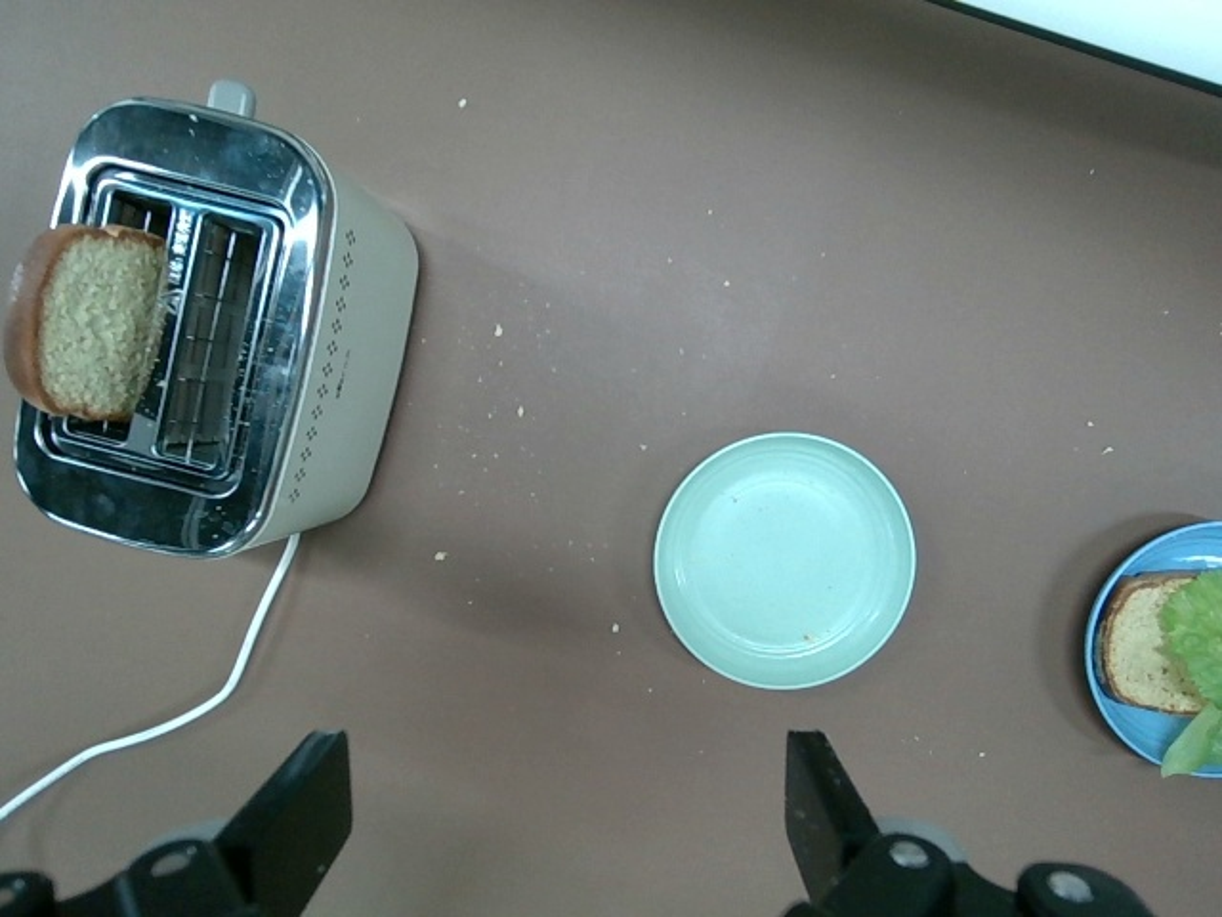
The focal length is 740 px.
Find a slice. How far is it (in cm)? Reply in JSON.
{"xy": [83, 329], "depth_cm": 38.5}
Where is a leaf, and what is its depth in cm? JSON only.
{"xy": [1186, 746], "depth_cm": 56.2}
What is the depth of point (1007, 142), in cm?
56.3
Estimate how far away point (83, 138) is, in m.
0.40
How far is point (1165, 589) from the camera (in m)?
0.56
